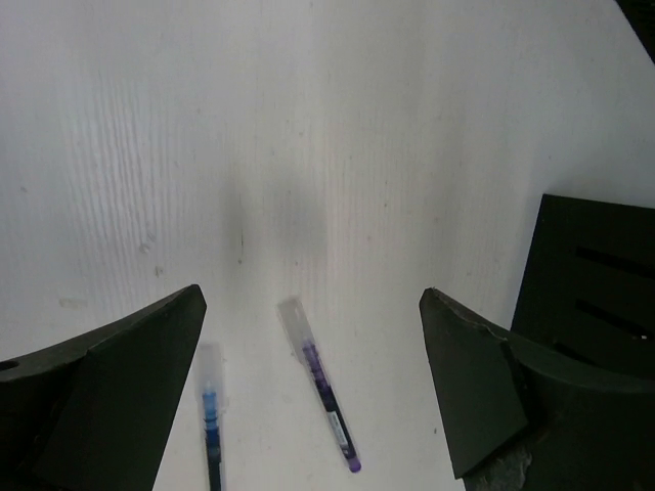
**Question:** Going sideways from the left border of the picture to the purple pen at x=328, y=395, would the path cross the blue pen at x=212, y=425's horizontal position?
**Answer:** yes

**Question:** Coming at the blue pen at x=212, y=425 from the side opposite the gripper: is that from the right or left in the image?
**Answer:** left

